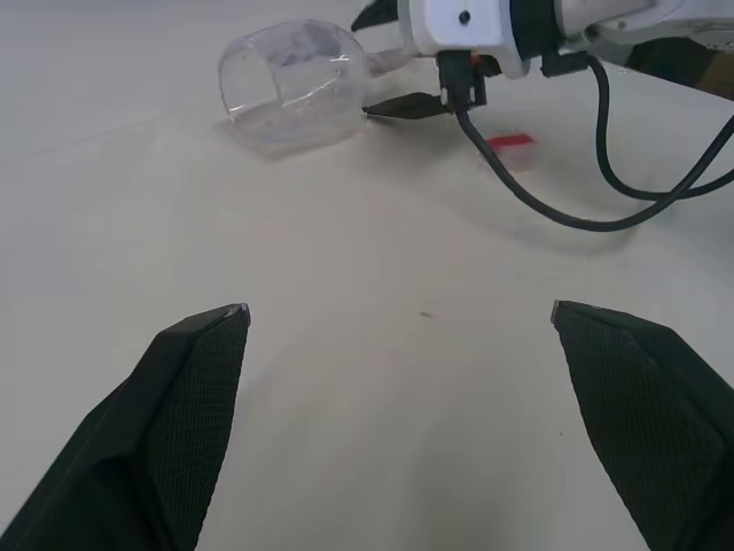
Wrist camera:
what is distance of the surface at (268, 41) to the camera
Answer: The picture puts the surface at (268, 41) at a depth of 278 millimeters.
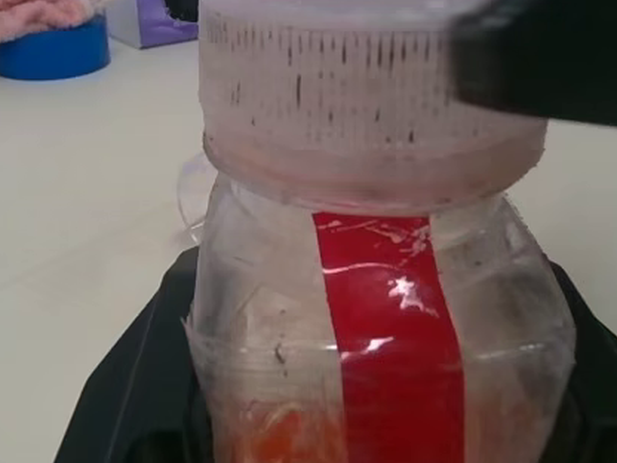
what is distance of the surface at (249, 382) to the camera
Answer: The picture puts the surface at (249, 382) at a depth of 59 millimeters.
